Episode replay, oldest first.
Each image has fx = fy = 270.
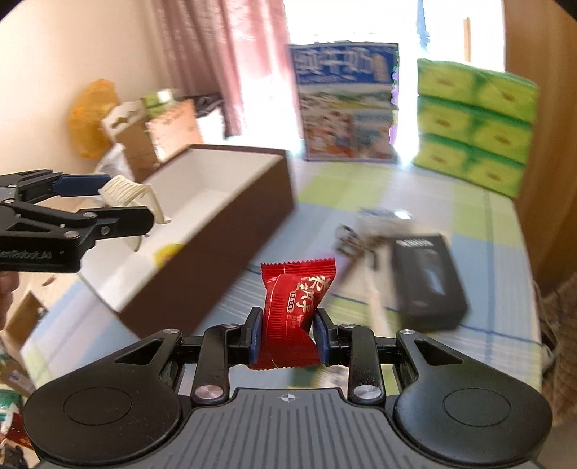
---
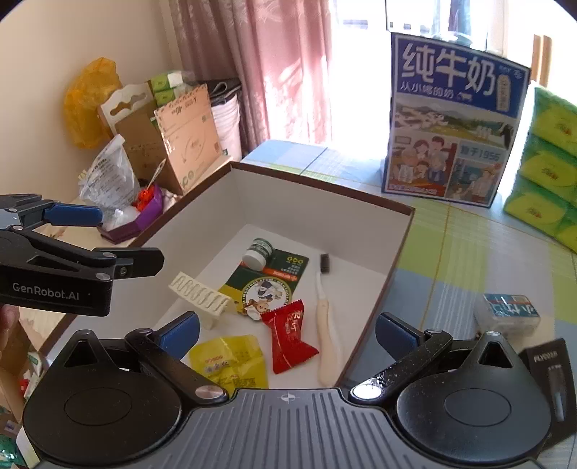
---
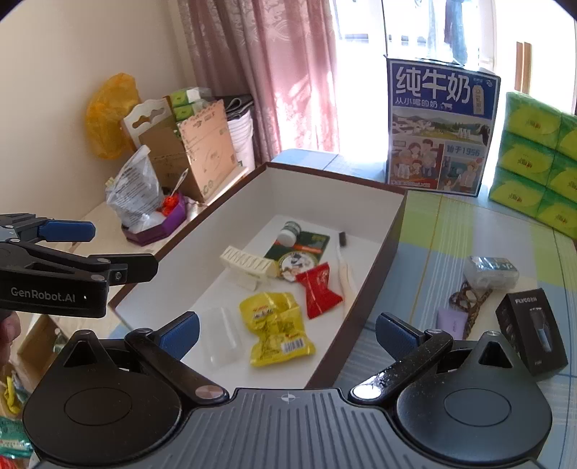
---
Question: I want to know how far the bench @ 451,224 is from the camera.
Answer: 44.0 cm.

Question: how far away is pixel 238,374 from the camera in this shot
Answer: 30.7 cm.

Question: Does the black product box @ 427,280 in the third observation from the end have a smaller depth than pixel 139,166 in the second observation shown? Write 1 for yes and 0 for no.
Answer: 1

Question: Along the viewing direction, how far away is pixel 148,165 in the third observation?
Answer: 100.4 cm.

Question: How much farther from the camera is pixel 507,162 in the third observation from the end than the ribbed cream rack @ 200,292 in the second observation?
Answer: 8.2 cm.

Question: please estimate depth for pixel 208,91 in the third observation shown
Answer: 122.5 cm.

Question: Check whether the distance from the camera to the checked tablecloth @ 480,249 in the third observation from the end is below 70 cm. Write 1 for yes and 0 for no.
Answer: 1

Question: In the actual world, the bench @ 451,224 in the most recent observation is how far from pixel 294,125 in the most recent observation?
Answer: 133.9 cm.

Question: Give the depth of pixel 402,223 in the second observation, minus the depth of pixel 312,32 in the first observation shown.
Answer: -96.1 cm.

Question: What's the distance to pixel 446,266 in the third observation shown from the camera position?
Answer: 37.7 cm.

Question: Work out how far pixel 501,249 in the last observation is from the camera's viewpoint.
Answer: 37.6 cm.

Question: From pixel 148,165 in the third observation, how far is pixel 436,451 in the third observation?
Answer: 121.8 cm.

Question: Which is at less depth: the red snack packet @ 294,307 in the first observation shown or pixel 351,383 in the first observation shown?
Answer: Pixel 351,383 in the first observation shown.

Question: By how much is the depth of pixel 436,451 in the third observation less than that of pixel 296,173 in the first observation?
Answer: 54.2 cm.

